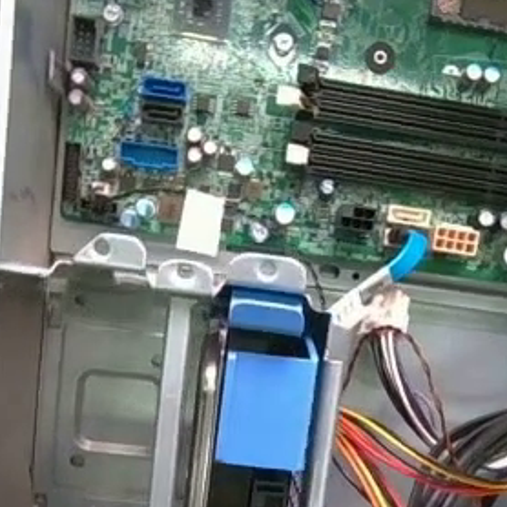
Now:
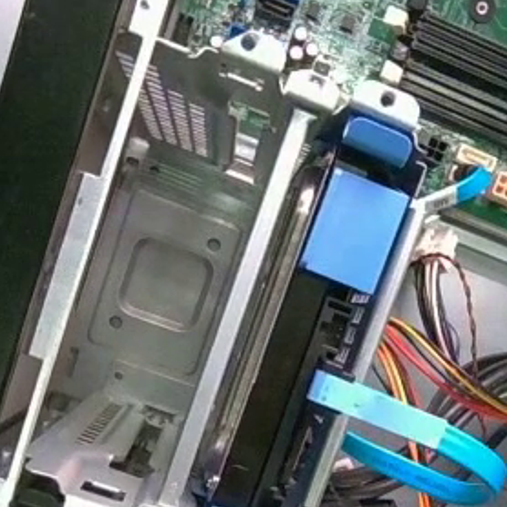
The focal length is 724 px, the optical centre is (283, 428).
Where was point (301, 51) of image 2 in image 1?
[199, 152]
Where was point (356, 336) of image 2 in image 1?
[300, 503]
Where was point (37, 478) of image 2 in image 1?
out of view
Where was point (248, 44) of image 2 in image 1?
[103, 248]
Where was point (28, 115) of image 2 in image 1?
out of view
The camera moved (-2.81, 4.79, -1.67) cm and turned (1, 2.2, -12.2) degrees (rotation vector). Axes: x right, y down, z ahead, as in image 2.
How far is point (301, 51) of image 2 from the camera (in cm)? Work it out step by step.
Match in image 1: (199, 152)
Lens distortion: small
Corrected for the turn = (199, 152) rotated by (-1, -2.2, 12.2) degrees = (230, 151)
Shift in y = 151 − 51 = 100 px
Pixels from centre = 151 − 428 = -277 px
Depth = (focal length × move down − pixels from centre × move ahead) ÷ shift = (724 × 4.79 − (-277) × (-1.67)) ÷ 100 = (3467.96 − 462.59) ÷ 100 = 3005.37 ÷ 100 = 30.1 cm
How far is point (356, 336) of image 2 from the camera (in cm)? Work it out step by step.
Match in image 1: (300, 503)
Lens distortion: small
Corrected for the turn = (300, 503) rotated by (-1, -2.2, 12.2) degrees = (255, 515)
Shift in y = 515 − 336 = 179 px
Pixels from centre = 515 − 428 = 87 px
Depth = (focal length × move down − pixels from centre × move ahead) ÷ shift = (724 × 4.79 − 87 × (-1.67)) ÷ 179 = (3467.96 − (-145.29)) ÷ 179 = 3613.25 ÷ 179 = 20.2 cm
